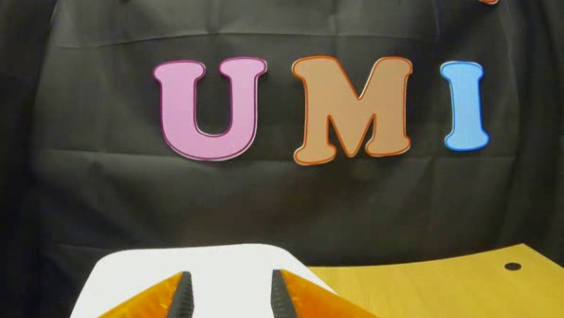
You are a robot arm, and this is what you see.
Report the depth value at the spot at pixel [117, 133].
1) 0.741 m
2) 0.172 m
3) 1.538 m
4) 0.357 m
1
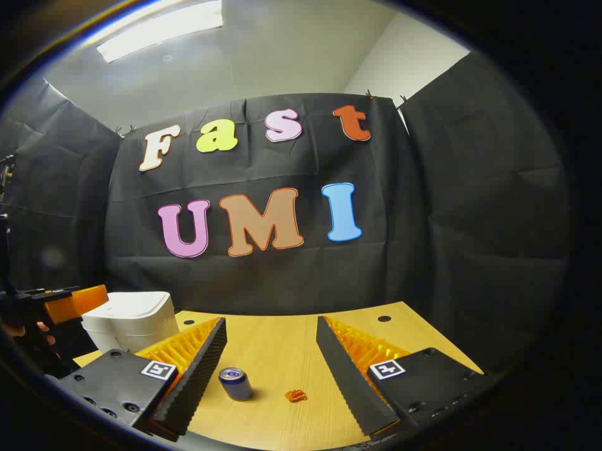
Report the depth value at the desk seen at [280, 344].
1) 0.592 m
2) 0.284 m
1
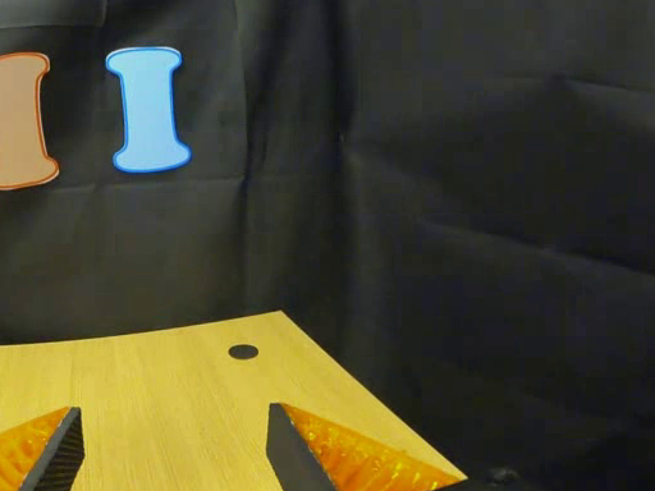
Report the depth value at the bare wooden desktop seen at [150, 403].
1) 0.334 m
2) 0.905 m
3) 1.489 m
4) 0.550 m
4
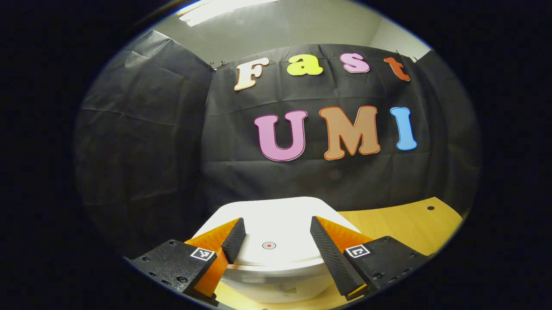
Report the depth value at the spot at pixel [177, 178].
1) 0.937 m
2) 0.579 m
2
